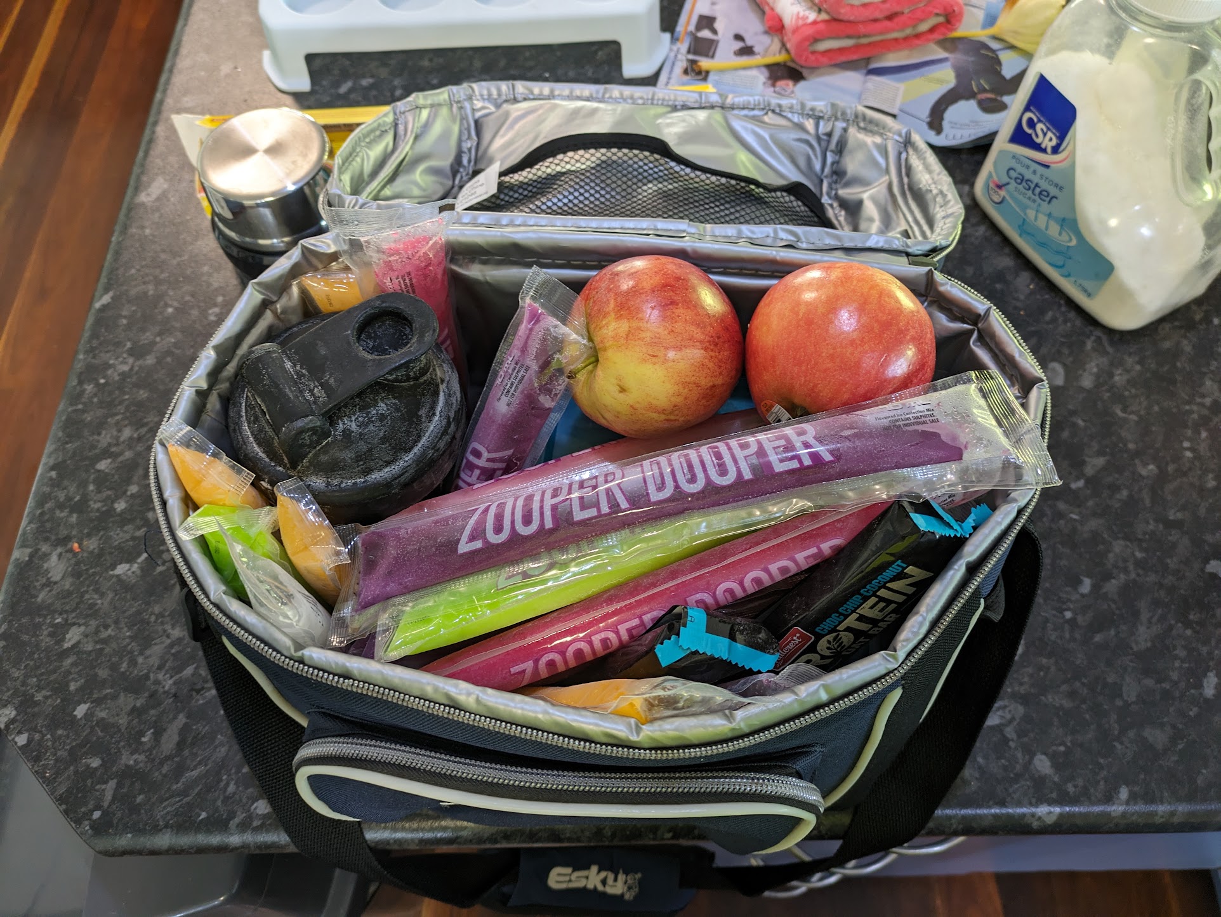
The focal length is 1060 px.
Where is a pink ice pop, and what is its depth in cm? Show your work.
Pixel: (651, 602)
Endpoints: (431, 672), (885, 507)
Size in the image = sqrt((885 - 431)^2 + (672 - 507)^2) = 483 px
Physical size ≈ 17.3 cm
Depth = focal length * physical size / size in the image = 1060 * 17.3 / 483 = 38.0 cm
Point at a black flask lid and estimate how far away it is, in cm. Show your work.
Pixel: (352, 408)
Endpoints: (230, 430), (459, 388)
Size in the image = sqrt((459 - 230)^2 + (430 - 388)^2) = 233 px
Physical size ≈ 8.4 cm
Depth = focal length * physical size / size in the image = 1060 * 8.4 / 233 = 38.2 cm
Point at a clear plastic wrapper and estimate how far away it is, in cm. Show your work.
Pixel: (726, 479)
Endpoints: (360, 557), (1029, 420)
Size in the image = sqrt((1029 - 360)^2 + (557 - 420)^2) = 683 px
Physical size ≈ 24.3 cm
Depth = focal length * physical size / size in the image = 1060 * 24.3 / 683 = 37.7 cm
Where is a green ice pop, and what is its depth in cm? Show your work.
Pixel: (554, 580)
Endpoints: (379, 635), (803, 503)
Size in the image = sqrt((803 - 379)^2 + (635 - 503)^2) = 444 px
Physical size ≈ 15.9 cm
Depth = focal length * physical size / size in the image = 1060 * 15.9 / 444 = 38.0 cm
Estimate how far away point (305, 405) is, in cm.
37.5
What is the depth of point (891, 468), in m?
0.37
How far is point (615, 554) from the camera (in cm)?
38.3
